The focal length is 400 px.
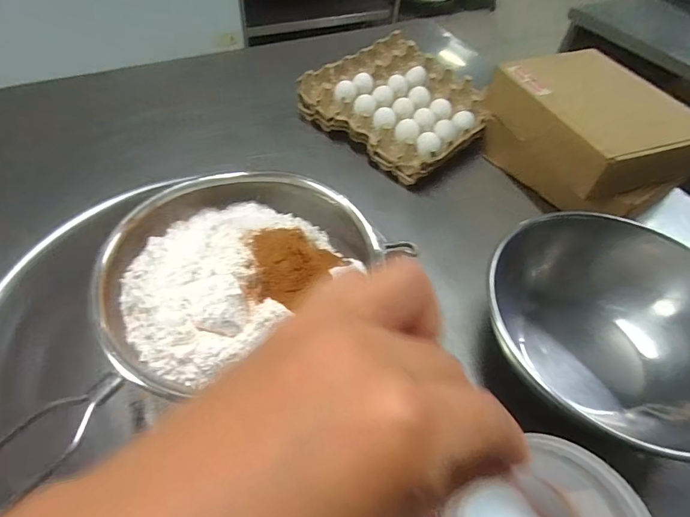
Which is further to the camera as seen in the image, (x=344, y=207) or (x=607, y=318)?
(x=607, y=318)

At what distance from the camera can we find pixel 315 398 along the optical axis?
8.6 cm

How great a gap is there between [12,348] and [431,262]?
1.587 feet

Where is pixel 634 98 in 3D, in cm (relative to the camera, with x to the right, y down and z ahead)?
(44.6, -24.6, 61.0)

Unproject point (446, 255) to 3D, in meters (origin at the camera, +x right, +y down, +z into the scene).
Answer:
(0.150, -0.005, 0.587)

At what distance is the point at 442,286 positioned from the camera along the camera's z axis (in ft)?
1.861

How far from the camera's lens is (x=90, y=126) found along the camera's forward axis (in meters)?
0.876

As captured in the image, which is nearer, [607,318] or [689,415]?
[689,415]

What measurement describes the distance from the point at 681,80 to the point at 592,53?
29.81 inches

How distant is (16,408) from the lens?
0.255 m

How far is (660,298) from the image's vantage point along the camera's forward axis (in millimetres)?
469

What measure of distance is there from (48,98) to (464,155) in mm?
849

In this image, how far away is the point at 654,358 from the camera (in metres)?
0.459

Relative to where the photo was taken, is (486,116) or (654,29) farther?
(654,29)

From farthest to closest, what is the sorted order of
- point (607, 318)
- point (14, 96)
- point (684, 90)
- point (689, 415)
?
point (684, 90)
point (14, 96)
point (607, 318)
point (689, 415)

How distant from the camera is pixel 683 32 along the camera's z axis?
1.304 m

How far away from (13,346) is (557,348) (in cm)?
52.6

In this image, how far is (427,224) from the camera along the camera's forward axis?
619 millimetres

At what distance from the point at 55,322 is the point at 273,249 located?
0.171m

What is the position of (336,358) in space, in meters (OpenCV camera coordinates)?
(-0.002, 0.024, 0.093)

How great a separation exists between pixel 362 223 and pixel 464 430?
22.8cm

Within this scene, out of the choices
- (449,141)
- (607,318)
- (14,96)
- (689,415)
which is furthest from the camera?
(14,96)

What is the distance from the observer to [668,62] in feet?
3.797
